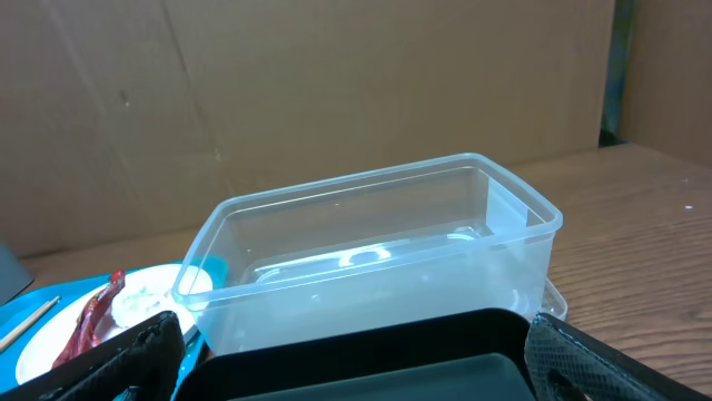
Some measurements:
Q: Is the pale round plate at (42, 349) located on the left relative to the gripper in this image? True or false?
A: True.
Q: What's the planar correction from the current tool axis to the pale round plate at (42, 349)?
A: Go 32.1 centimeters left and 22.3 centimeters down.
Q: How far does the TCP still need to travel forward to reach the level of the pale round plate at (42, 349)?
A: Around 19.8 centimeters forward.
